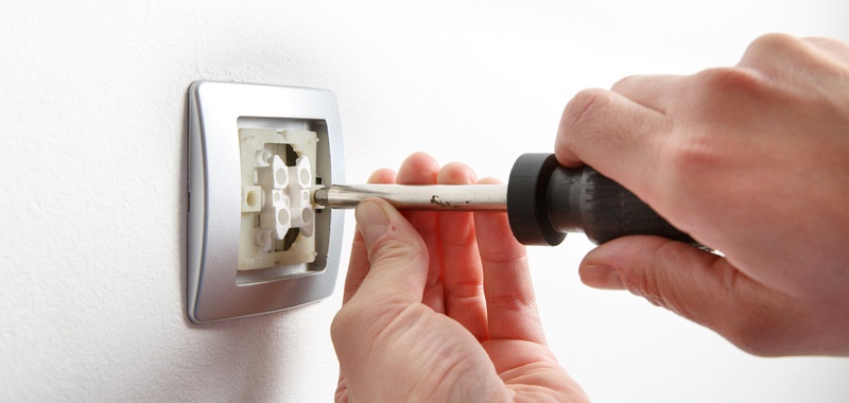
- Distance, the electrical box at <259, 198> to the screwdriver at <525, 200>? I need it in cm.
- Around 10.5 cm, point to point.
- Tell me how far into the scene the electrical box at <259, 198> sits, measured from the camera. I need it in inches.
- About 16.3 in.
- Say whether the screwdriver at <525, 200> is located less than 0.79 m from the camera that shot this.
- yes
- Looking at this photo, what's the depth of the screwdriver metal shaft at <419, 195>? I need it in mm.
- Depth: 415 mm.
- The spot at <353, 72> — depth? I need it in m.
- Roughly 0.469 m from the viewpoint.
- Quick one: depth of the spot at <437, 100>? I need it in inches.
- Around 20.1 in.
